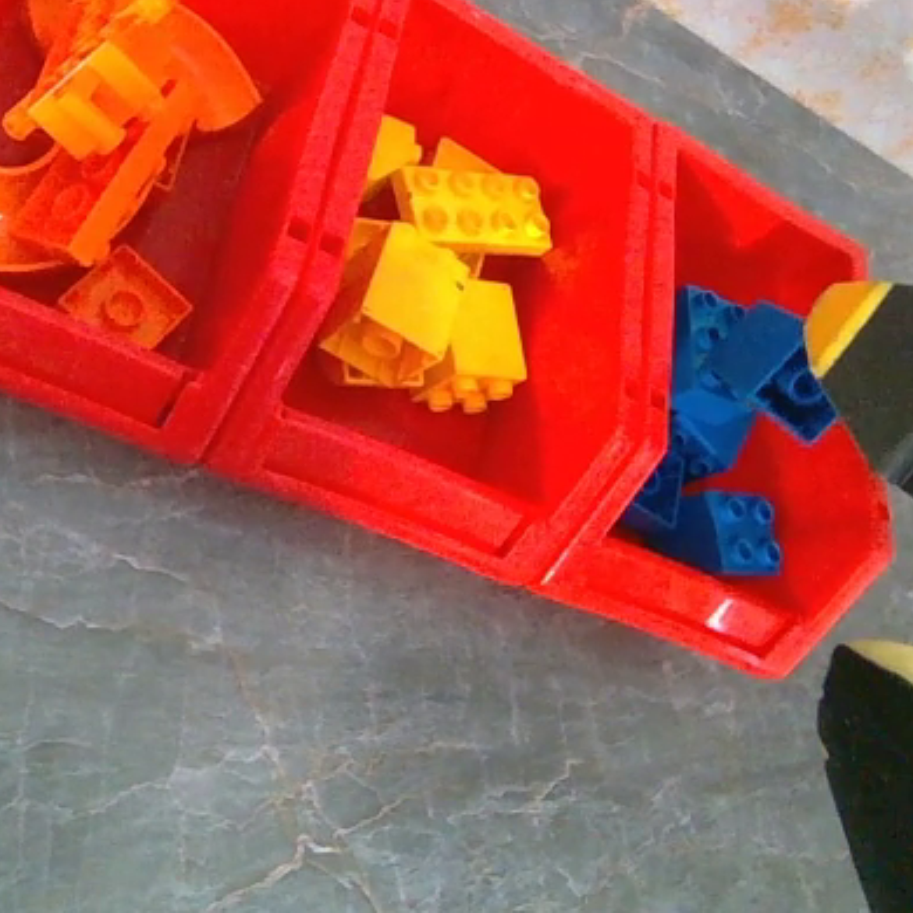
> Sideways adjustment for the yellow brick at column 474, row 211? Reply in plain English.
Estimate: 41 mm to the right.
> How far does the hand have to reach forward to get level with the yellow brick at column 474, row 211? Reply in plain English.
Roughly 268 mm.
